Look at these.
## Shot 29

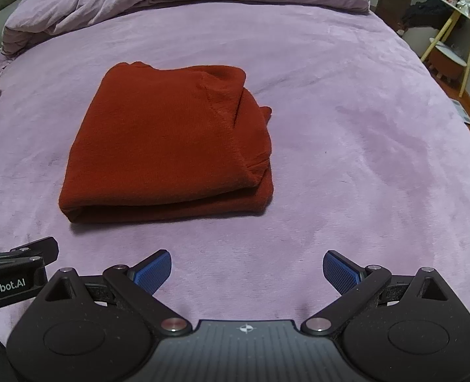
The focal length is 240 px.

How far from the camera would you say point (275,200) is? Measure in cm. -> 25.8
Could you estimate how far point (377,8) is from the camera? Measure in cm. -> 235.7
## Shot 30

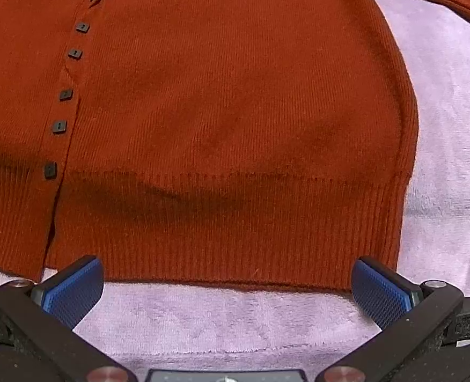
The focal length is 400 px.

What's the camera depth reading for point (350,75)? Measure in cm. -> 26.7
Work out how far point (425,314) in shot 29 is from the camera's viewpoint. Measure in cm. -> 4.8
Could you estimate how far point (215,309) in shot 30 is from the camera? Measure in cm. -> 22.6
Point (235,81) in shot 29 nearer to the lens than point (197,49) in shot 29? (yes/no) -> yes
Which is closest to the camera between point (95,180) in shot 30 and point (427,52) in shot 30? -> point (95,180) in shot 30
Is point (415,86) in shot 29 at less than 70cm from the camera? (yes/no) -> yes
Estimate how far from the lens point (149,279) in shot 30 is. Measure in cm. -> 23.0
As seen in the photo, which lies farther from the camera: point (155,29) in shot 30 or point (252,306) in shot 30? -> point (155,29) in shot 30
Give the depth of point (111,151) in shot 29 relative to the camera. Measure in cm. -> 24.0
